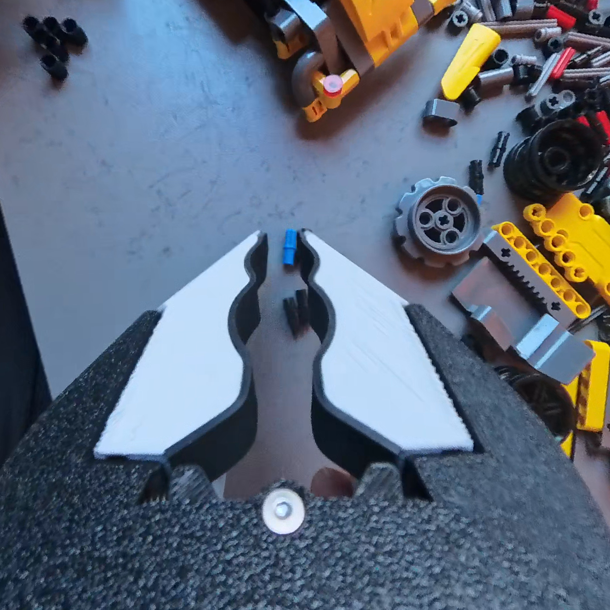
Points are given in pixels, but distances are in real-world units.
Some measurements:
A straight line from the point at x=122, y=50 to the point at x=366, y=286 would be 15.5 centimeters long.
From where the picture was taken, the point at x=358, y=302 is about 10.0 centimeters away.
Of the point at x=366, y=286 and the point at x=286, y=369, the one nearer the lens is the point at x=366, y=286.
